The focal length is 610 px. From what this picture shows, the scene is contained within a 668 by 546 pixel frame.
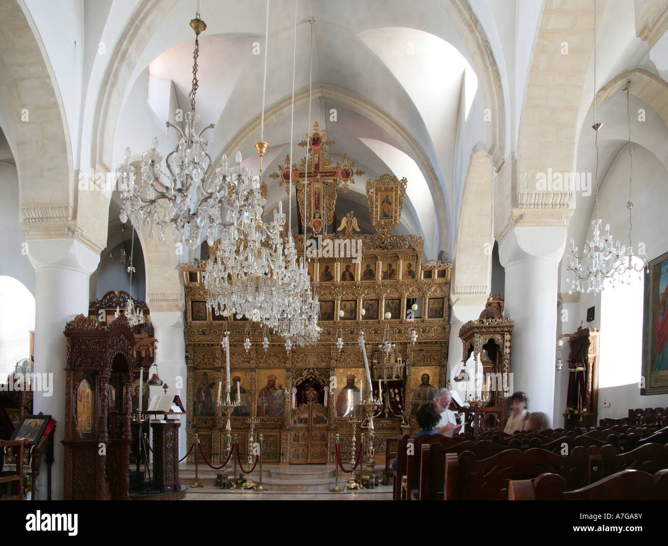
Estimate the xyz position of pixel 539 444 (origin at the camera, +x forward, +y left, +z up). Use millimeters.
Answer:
(3865, -1302, -1083)

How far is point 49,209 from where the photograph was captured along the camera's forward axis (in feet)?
26.2

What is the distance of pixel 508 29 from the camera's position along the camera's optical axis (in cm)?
782

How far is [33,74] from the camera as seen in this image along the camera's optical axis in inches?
292

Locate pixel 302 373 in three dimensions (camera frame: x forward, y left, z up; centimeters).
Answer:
(1399, 71, -230)

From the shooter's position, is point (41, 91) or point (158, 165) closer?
point (158, 165)

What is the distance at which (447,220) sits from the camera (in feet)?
44.5

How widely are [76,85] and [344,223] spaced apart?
655 cm

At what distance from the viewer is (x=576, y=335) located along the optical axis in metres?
12.8

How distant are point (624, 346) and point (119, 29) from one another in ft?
35.3

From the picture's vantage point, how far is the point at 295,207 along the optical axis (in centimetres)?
2034

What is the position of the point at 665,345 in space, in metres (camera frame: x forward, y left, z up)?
(9.80, -5.33, -1.16)

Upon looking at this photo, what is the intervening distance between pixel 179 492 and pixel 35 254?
12.5 ft

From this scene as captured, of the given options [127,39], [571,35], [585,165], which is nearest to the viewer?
[571,35]

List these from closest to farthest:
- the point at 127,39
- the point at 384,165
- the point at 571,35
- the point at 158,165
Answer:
the point at 158,165 → the point at 571,35 → the point at 127,39 → the point at 384,165

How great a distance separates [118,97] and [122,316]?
3.15 meters

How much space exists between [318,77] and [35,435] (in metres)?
9.94

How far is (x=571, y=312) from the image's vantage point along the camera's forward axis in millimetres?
13719

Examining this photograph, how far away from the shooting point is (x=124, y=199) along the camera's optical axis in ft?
18.0

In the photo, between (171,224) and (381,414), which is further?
(381,414)

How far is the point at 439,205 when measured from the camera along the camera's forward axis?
13.6 metres

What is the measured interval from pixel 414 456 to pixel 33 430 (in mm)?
5020

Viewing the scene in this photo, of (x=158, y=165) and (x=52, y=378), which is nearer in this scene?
(x=158, y=165)
